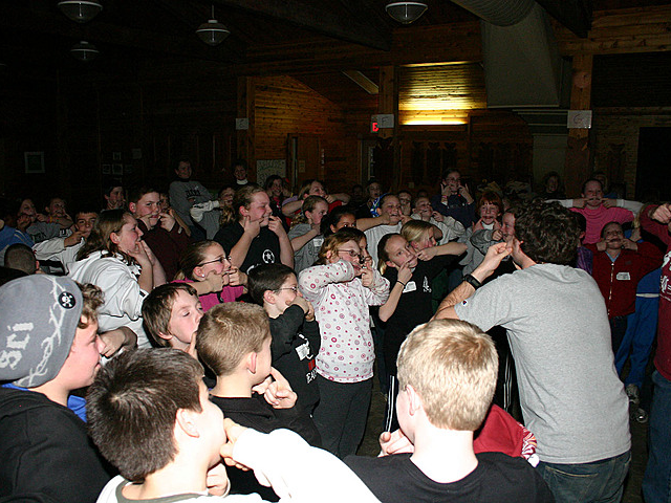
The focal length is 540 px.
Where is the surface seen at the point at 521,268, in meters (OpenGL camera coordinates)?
(0.83, -0.08, -2.40)

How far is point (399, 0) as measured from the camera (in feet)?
22.3

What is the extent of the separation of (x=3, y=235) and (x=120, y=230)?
2583mm

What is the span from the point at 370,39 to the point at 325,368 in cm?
735

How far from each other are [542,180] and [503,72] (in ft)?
9.96

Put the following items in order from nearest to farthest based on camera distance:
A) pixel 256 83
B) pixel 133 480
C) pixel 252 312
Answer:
pixel 133 480 < pixel 252 312 < pixel 256 83

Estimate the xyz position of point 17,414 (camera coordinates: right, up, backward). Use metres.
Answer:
(-0.82, -0.42, -1.38)

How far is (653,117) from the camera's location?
460 inches

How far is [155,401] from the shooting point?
4.08 ft

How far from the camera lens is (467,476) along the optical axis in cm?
134

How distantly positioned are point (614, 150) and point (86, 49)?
36.4 ft

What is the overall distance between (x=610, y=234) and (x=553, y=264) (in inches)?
108

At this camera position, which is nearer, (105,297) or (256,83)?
(105,297)

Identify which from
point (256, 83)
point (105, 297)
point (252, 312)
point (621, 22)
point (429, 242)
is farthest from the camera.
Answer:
point (256, 83)

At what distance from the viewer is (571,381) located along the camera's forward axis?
205 centimetres

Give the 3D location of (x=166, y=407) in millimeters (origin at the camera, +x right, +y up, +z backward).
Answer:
(-393, -361, -1247)

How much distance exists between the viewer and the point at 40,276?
154 centimetres

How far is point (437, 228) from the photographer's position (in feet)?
17.2

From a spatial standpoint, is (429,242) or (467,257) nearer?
(429,242)

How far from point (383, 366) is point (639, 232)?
8.27 ft

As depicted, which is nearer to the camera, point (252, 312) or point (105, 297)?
point (252, 312)

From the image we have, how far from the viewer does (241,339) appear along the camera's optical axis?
1.98 metres

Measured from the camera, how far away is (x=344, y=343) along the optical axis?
3180mm
